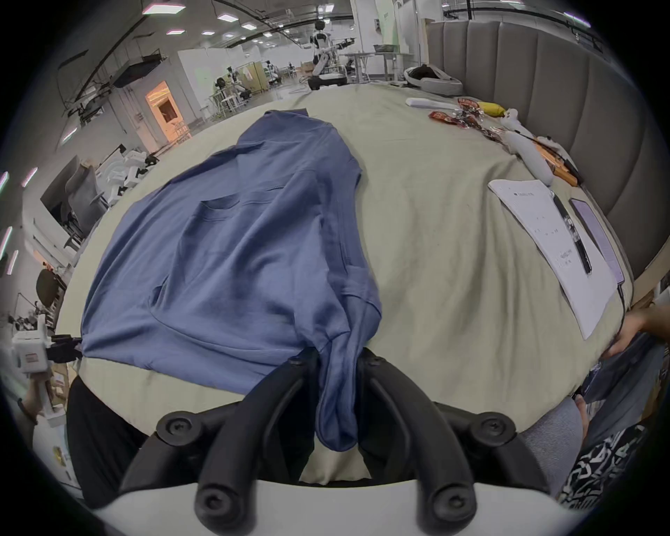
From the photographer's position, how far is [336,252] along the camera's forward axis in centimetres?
15.5

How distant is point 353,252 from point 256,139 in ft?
1.08

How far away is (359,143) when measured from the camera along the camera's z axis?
0.26 m

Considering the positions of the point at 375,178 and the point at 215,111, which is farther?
the point at 215,111

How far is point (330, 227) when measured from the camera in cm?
16.8

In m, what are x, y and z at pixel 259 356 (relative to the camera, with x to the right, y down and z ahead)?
(-0.053, 0.061, 0.124)

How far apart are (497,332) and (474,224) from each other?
10.2cm

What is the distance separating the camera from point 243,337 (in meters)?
0.13

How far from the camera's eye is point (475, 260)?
0.452ft

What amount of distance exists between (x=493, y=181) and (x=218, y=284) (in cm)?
32.6

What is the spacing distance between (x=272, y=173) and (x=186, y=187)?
0.21 meters

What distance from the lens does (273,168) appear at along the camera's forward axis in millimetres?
247

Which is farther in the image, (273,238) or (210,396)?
(273,238)

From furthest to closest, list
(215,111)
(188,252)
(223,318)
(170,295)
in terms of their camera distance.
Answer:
(215,111), (188,252), (170,295), (223,318)

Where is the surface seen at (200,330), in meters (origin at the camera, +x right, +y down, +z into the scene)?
(-0.112, 0.052, 0.136)

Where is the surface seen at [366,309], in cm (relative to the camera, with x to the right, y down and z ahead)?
(2.1, 2.6, 12.6)

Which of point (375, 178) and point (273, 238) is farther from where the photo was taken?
point (375, 178)

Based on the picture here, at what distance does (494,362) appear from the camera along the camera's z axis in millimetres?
96

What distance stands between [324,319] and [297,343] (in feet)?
0.10

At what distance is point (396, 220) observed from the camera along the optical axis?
171 mm

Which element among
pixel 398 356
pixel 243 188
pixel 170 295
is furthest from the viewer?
pixel 243 188

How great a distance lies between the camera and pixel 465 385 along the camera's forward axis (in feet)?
0.31
